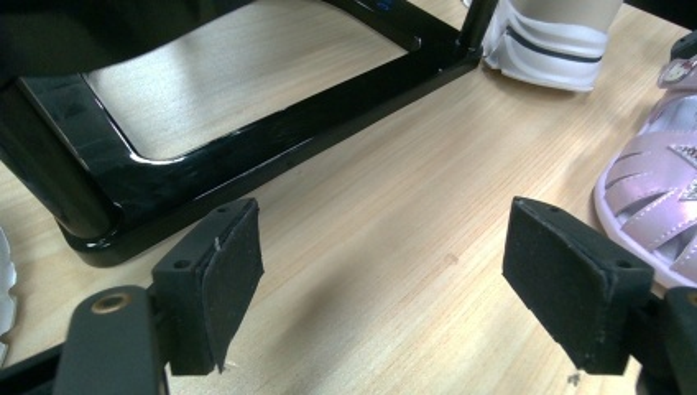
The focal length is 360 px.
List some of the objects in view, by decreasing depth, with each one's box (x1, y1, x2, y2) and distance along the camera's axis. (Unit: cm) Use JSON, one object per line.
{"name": "white object", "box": [483, 0, 618, 92], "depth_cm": 22.8}
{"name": "purple sandal", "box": [593, 56, 697, 288], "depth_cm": 15.5}
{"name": "white object", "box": [0, 229, 16, 367], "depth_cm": 12.6}

